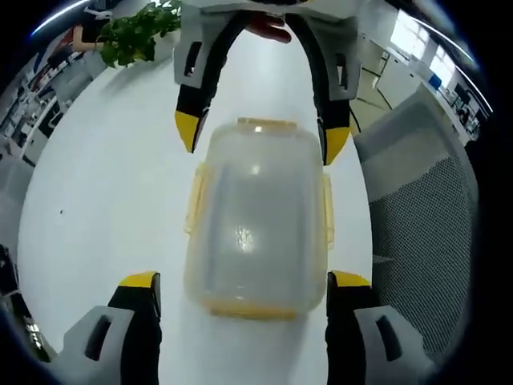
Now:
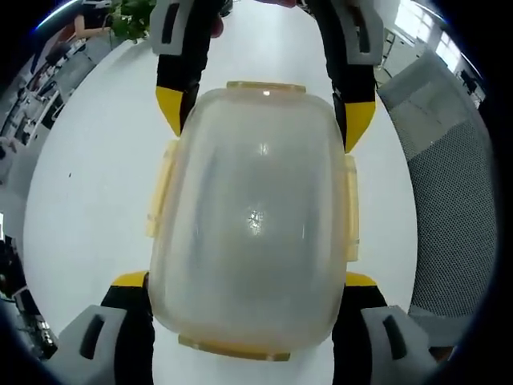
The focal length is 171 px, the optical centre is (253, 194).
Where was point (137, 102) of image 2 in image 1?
[115, 153]
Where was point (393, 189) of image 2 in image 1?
[344, 262]
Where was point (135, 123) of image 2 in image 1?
[112, 180]
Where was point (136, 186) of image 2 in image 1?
[116, 245]
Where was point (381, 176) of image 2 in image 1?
[331, 250]
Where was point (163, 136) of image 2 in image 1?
[134, 202]
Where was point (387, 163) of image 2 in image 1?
[343, 234]
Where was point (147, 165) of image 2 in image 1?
[123, 228]
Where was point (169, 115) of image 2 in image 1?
moved
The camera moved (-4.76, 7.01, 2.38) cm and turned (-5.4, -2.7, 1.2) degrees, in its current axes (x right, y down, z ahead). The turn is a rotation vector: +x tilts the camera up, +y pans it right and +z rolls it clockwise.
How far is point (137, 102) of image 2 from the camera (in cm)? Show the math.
Match in image 1: (115, 153)
Lens distortion: too large to triangulate
Estimated depth ≈ 22.1 cm
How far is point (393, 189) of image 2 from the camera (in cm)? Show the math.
Match in image 1: (344, 262)
Lens distortion: too large to triangulate
Estimated depth ≈ 15.4 cm
